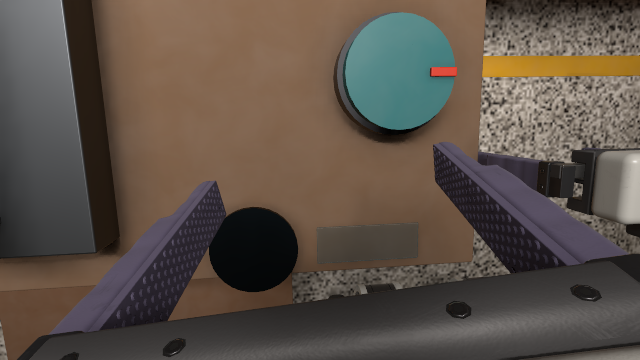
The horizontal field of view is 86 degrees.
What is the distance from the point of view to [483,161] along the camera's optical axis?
0.364 m

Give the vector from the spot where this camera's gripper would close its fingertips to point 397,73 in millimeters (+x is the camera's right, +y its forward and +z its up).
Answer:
(65, 97, 95)

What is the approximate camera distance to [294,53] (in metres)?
0.332

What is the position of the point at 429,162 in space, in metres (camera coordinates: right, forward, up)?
(0.115, 0.364, 0.018)

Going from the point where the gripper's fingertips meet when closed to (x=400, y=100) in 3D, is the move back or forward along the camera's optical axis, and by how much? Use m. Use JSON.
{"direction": "forward", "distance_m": 0.102}

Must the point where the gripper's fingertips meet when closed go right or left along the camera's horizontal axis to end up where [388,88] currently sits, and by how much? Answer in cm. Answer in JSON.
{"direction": "right", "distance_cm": 5.7}

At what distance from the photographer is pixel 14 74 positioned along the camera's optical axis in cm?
27.1

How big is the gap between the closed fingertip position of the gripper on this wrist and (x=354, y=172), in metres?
0.153

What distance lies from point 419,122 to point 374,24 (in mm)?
94

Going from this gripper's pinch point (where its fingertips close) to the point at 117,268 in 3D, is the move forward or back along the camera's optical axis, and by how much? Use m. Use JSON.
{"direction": "back", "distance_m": 0.080}

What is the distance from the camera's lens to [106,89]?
1.052 feet

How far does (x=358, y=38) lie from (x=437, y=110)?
0.314ft

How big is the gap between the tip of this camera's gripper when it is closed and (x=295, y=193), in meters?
0.149

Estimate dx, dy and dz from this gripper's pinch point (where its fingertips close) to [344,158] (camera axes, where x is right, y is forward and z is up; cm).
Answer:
(2.2, 14.5, 2.2)

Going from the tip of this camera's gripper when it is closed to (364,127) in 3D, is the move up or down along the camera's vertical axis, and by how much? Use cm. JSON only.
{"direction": "up", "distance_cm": 5.1}

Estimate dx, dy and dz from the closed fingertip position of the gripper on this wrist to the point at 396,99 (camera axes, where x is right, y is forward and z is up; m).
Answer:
(0.065, 0.101, 0.072)

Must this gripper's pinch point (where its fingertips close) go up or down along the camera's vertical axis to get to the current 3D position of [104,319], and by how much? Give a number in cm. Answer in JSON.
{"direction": "down", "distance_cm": 4.1}

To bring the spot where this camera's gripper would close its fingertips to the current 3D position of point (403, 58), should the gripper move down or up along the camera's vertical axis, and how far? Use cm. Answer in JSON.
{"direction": "up", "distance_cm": 10.7}

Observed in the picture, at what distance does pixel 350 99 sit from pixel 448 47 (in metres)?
0.098

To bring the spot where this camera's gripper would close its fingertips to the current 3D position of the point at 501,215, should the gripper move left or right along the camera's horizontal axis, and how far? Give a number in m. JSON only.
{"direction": "right", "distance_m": 0.061}
